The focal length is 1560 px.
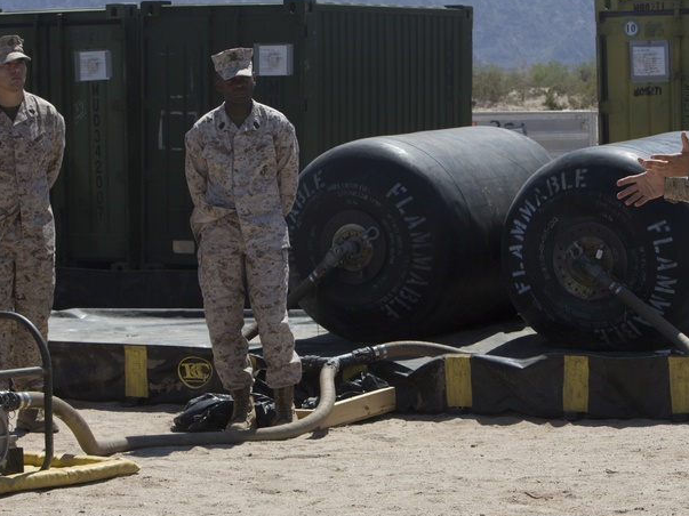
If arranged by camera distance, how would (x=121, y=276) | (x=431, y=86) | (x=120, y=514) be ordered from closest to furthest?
(x=120, y=514) → (x=121, y=276) → (x=431, y=86)

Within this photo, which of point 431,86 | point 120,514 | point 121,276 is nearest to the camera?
point 120,514

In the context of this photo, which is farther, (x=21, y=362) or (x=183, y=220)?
(x=183, y=220)

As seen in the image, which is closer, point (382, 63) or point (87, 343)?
point (87, 343)

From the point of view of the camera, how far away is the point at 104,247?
14.0 m

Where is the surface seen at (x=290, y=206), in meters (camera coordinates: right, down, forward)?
(-0.29, -0.28, 8.38)

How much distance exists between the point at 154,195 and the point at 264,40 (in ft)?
5.60

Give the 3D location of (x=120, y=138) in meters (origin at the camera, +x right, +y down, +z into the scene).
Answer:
(-1.97, -1.05, 13.79)

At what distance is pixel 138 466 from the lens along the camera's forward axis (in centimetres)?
740

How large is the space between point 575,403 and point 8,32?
25.2ft

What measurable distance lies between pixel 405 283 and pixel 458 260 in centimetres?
36

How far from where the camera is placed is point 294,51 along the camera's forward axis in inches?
523

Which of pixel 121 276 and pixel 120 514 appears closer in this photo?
pixel 120 514

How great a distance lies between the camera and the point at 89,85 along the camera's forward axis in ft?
45.6

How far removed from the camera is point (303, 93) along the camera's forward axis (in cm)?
1330

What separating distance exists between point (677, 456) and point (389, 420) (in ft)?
6.31

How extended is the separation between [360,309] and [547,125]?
16.6m

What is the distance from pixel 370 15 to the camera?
14.6 m

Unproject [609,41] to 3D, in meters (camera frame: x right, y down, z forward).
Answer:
(2.23, -1.82, 13.08)

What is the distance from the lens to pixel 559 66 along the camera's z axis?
69518 mm

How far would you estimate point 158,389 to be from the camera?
954 centimetres

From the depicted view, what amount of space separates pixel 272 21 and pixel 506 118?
13.6 m

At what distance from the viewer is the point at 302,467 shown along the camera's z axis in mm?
7455
